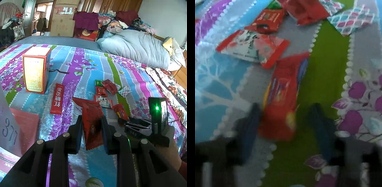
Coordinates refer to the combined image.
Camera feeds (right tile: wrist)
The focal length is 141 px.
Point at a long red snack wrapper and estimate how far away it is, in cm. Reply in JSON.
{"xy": [283, 95], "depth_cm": 11.4}
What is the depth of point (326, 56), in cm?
15.4
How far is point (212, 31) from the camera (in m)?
0.216
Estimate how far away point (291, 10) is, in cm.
19.2
